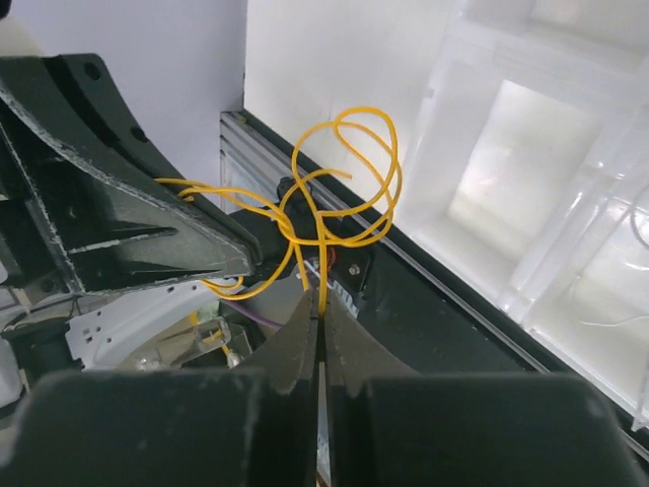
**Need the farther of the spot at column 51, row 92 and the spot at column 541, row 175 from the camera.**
The spot at column 541, row 175

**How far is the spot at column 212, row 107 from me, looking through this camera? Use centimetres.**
68.2 cm

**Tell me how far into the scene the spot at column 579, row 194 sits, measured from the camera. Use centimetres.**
20.9 cm

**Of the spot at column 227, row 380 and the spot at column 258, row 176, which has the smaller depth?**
The spot at column 227, row 380

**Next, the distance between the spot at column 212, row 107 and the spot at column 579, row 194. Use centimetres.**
61.7 cm

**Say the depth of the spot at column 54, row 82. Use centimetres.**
15.7 cm

